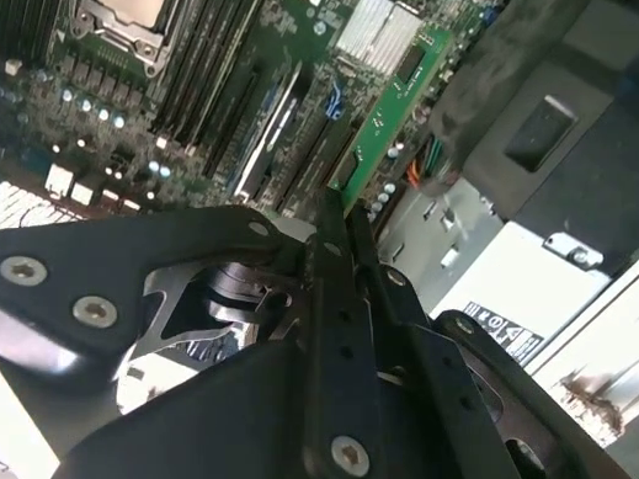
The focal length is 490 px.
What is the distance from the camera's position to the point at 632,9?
213 mm

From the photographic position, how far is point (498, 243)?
0.804 ft

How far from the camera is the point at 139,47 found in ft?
1.110

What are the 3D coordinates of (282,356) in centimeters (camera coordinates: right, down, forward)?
(-0.7, 2.1, 8.8)

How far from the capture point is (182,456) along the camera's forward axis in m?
0.063

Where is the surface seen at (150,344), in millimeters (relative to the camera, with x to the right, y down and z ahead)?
(-34, 21, 96)

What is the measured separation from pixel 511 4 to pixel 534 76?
0.092 metres

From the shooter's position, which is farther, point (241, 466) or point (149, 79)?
point (149, 79)

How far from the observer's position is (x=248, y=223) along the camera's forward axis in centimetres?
11.7

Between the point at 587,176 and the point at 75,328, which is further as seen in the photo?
the point at 587,176

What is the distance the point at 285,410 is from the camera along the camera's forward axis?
3.03 inches

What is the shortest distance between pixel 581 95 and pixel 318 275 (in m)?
0.175

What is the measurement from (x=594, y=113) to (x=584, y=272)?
0.081 meters

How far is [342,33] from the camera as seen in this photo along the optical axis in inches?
12.78

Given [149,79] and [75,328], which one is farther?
[149,79]

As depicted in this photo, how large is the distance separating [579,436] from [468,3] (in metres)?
0.301

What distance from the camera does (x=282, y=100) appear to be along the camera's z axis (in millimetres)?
287

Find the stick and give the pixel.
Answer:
(398, 106)
